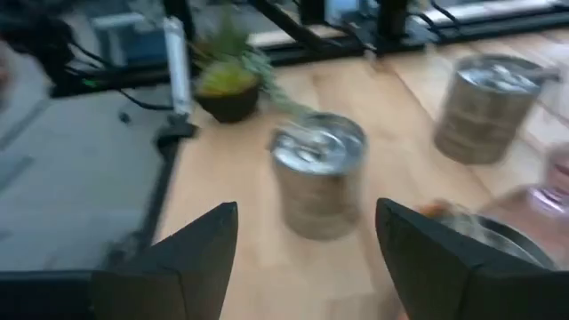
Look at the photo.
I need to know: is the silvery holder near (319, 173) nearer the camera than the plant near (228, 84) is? yes
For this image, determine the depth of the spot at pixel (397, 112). The spot at pixel (397, 112) sits about 39.3 cm away.
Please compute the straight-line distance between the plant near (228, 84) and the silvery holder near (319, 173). Just about 21.1 cm.
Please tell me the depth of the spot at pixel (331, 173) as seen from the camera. The spot at pixel (331, 173) sits about 20.8 cm away.
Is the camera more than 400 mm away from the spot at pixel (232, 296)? no
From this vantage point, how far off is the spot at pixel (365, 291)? I'd estimate 23.0 cm.
